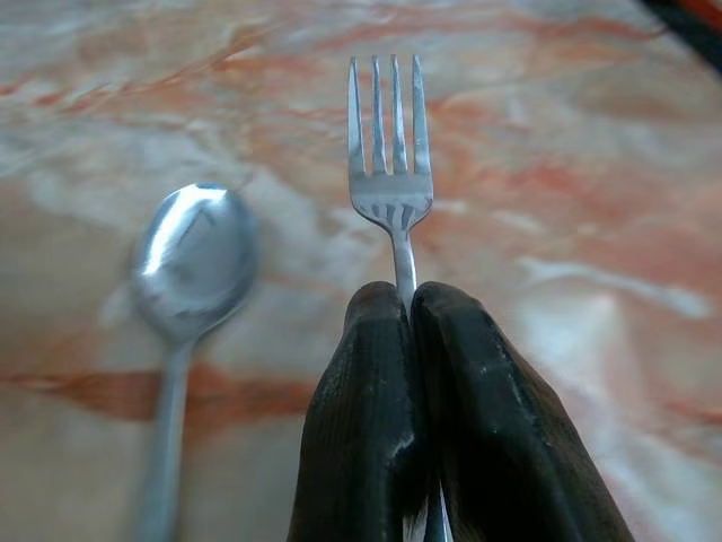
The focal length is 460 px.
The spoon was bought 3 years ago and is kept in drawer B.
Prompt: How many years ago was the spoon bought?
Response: The spoon was bought 3 years ago.

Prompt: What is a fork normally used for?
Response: A fork is normally used for spearing and lifting food to eat.

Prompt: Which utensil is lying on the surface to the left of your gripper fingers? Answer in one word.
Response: Spoon

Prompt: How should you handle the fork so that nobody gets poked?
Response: Keep the tines pointed away from people.

Prompt: Looking at this photo, what's the depth of the point at (78, 174) in centimeters?
Response: 17.7cm

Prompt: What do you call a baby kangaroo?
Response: A baby kangaroo is called a joey.

